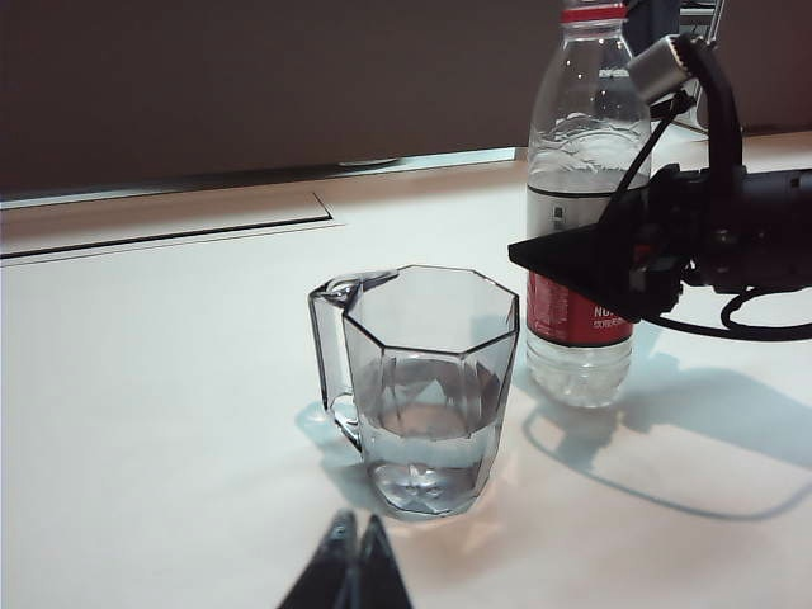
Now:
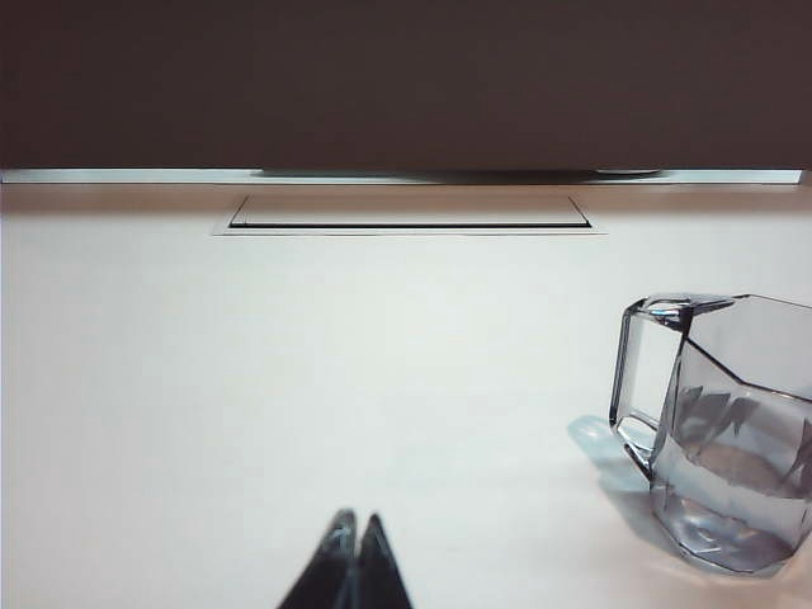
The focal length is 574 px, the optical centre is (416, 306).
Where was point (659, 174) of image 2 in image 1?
[398, 162]
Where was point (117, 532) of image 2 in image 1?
out of view
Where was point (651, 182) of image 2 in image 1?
[392, 170]
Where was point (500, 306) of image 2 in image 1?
[236, 310]
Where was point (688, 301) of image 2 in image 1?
[359, 279]
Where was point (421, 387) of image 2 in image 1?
[142, 410]
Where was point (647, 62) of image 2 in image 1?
[362, 57]
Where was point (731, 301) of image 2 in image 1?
[396, 273]
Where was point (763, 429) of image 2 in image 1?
[412, 384]
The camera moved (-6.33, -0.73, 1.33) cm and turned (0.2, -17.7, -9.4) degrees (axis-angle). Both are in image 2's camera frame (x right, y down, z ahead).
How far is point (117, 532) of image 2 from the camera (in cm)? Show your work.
Same point in image 1: out of view, so can't triangulate
Estimated depth ≈ 27.5 cm
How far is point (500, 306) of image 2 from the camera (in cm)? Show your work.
Same point in image 1: (236, 310)
Lens distortion: small
Without the rotation = (236, 310) rotated by (-0.2, 17.7, 9.4) degrees = (420, 298)
Disparity in x = 420 − 500 = -80 px
Pixels from centre = 420 − 416 = 4 px
Depth = (focal length × move right − pixels from centre × move ahead) ÷ disparity = (574 × (-6.33) − 4 × 1.33) ÷ (-80) = (-3633.42 − 5.32) ÷ (-80) = -3638.74 ÷ (-80) = 45.5 cm
